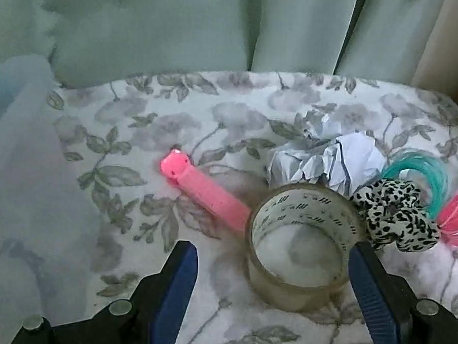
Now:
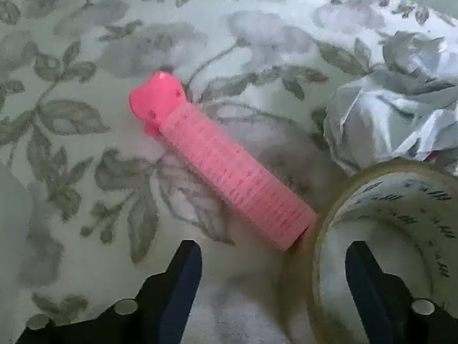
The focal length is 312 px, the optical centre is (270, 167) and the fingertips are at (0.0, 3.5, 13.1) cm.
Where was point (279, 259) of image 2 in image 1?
[243, 245]
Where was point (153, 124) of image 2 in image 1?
[173, 178]
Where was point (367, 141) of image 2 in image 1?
[280, 177]
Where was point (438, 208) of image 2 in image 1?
[329, 209]
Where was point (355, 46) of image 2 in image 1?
[295, 119]
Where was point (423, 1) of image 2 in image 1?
[350, 74]
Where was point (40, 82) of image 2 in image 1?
[94, 154]
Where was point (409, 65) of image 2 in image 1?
[306, 132]
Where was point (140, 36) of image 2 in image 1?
[157, 124]
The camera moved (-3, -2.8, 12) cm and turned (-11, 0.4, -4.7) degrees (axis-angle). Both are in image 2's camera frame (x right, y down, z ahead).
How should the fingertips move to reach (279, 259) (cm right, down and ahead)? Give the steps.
Same point in image 1: (243, 245)
Lens distortion: small
Corrected for the turn = (243, 245) rotated by (11, -0.4, 4.7) degrees = (238, 181)
Disparity in y = 181 - 259 = -78 px
Pixels from centre = 181 - 167 = 14 px
Depth = (focal length * move down - pixels from centre * move ahead) / disparity = (312 * (-2.8) - 14 * 12) / (-78) = (-873.6 - 168) / (-78) = -1041.6 / (-78) = 13.4 cm
Right of the camera: about 0.4 cm
Down from the camera: about 4.1 cm
Offset = (right, down, depth) - fingertips = (0.4, 4.1, 13.4) - (0.0, 3.5, 13.1) = (0.4, 0.6, 0.3) cm
Would closing now pinch that exact spot? yes
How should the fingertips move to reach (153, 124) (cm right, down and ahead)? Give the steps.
Same point in image 1: (173, 178)
Lens distortion: small
Corrected for the turn = (173, 178) rotated by (11, -0.4, 4.7) degrees = (171, 109)
Disparity in x = 171 - 153 = 18 px
Pixels from centre = 171 - 270 = -99 px
Depth = (focal length * move right - pixels from centre * move ahead) / disparity = (312 * (-3) - (-99) * 12) / 18 = (-936 - (-1188)) / 18 = 252 / 18 = 14.0 cm
Right of the camera: about -5.6 cm
Down from the camera: about -2.0 cm
Offset = (right, down, depth) - fingertips = (-5.6, -2.0, 14.0) - (0.0, 3.5, 13.1) = (-5.6, -5.5, 0.9) cm
Would closing now pinch that exact spot? no
